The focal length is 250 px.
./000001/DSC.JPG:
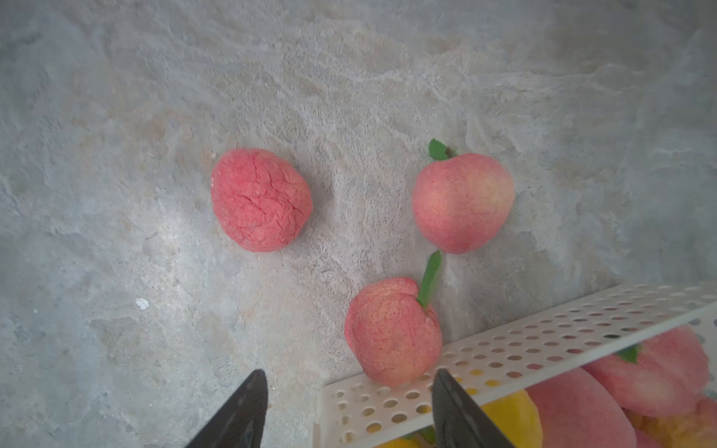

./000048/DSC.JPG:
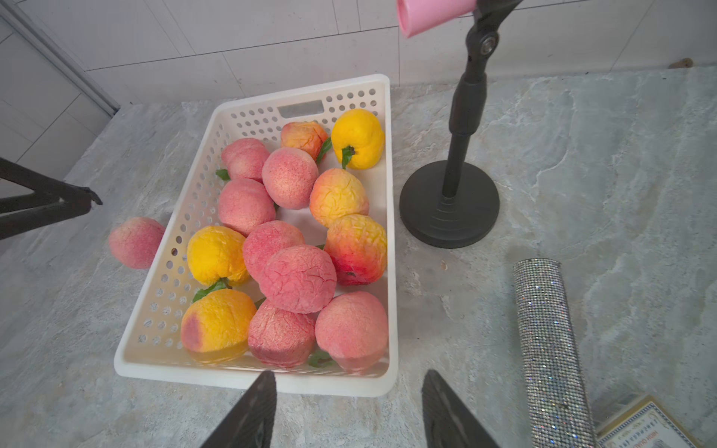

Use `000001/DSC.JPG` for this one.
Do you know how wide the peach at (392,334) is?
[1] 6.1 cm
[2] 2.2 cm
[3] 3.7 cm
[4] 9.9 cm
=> 1
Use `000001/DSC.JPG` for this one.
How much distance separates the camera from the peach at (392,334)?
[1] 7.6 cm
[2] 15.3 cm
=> 2
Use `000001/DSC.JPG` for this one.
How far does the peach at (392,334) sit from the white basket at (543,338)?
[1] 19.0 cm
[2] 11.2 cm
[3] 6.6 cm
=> 2
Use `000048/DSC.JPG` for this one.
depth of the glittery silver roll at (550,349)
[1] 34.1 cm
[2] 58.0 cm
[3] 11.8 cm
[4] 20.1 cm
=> 4
